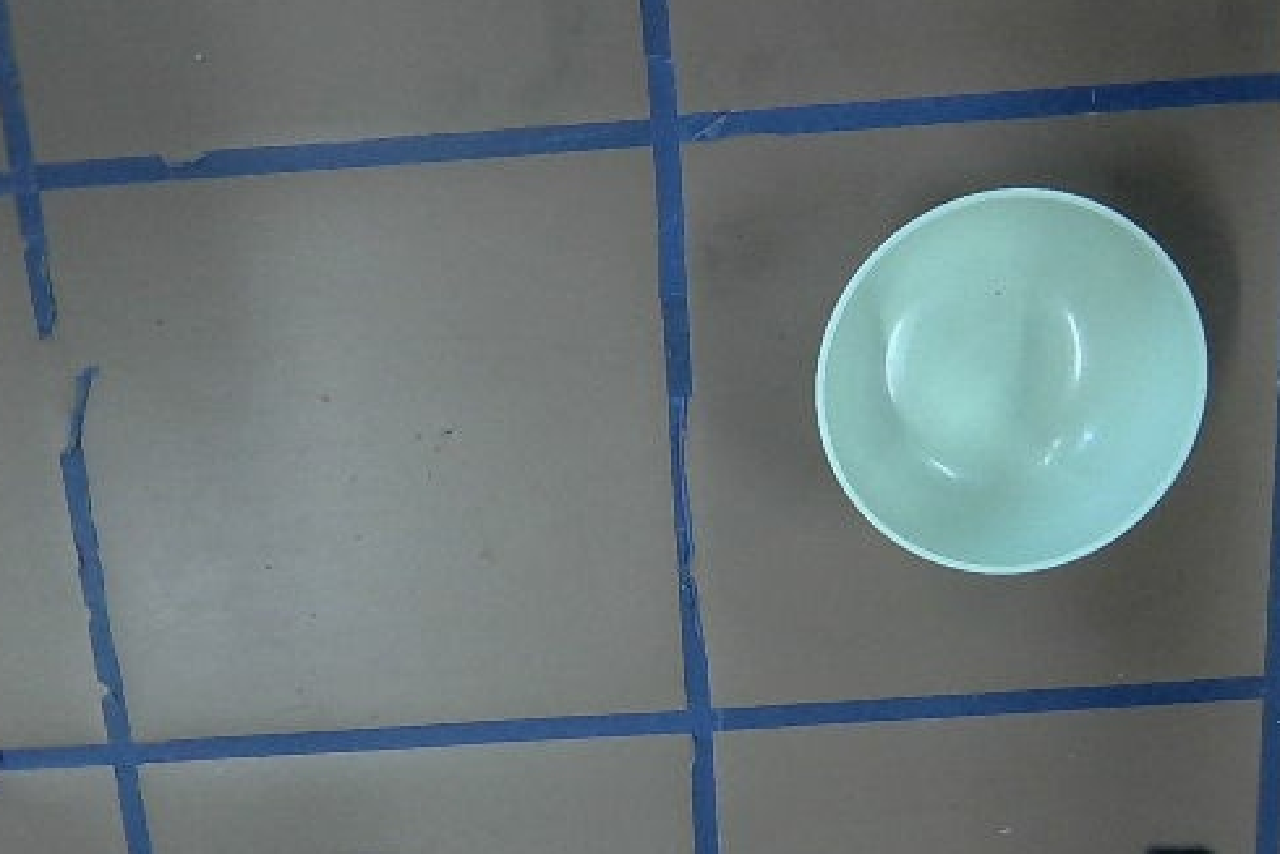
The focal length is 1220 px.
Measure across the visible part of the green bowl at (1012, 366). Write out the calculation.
Real size ~ 13.5 cm
Opposite edges: (871, 521), (1152, 240)
Apparent size = sqrt((1152 - 871)**2 + (521 - 240)**2) = 397 px
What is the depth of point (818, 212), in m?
0.463
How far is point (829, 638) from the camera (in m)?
0.500
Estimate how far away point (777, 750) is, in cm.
51.1
